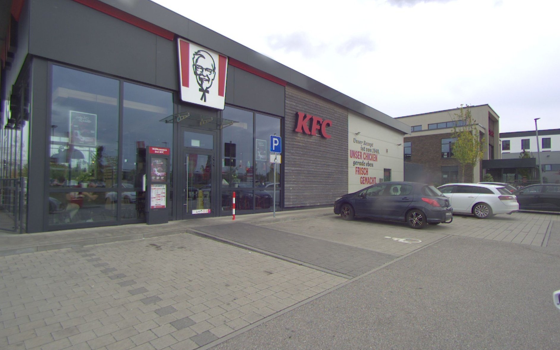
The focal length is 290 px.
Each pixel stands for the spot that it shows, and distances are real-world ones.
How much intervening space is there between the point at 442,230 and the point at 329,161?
803 centimetres

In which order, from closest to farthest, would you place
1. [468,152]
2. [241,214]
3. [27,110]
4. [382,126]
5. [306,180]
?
[27,110] < [241,214] < [306,180] < [468,152] < [382,126]

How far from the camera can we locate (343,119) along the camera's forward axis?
55.7ft

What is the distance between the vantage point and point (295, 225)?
8911mm

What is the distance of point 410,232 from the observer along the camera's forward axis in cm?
822

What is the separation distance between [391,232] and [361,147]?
11.2 m

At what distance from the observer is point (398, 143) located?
22.9 m

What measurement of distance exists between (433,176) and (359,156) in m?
17.8

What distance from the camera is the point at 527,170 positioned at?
96.0ft

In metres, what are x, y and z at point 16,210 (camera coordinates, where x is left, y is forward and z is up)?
(7.42, 8.34, -0.95)

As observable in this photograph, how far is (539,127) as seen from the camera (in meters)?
75.4

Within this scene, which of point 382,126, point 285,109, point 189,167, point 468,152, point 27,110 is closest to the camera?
point 27,110

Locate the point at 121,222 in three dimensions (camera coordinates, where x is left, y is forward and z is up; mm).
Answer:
(4458, 8300, -1295)

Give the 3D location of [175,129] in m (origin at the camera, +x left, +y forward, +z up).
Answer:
(3.42, 9.70, 1.43)

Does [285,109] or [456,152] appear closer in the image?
[285,109]

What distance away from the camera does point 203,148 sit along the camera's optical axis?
10.4 meters

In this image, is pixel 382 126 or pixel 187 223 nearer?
pixel 187 223

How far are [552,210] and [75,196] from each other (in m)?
28.6

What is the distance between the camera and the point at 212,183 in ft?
35.4

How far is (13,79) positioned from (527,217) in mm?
19313

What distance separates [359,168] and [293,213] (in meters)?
8.60

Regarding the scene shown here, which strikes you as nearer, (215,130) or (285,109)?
(215,130)

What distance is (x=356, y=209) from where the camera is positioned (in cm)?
1096
